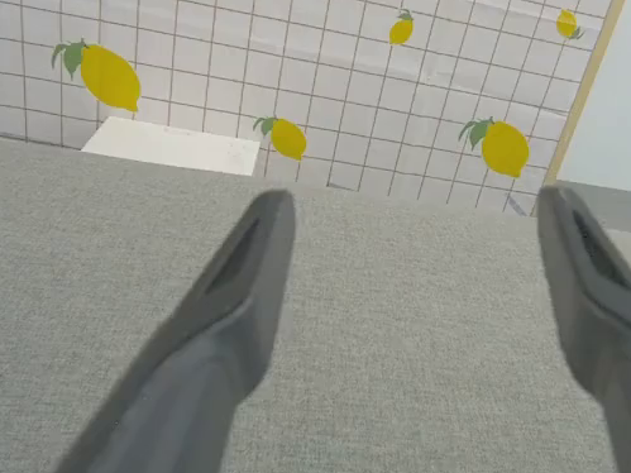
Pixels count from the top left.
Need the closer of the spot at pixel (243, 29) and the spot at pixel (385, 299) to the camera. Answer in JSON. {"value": "spot at pixel (385, 299)"}
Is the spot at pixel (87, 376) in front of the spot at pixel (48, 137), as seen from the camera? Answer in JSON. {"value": true}
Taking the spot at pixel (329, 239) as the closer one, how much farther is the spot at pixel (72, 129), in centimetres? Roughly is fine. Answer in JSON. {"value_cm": 56}
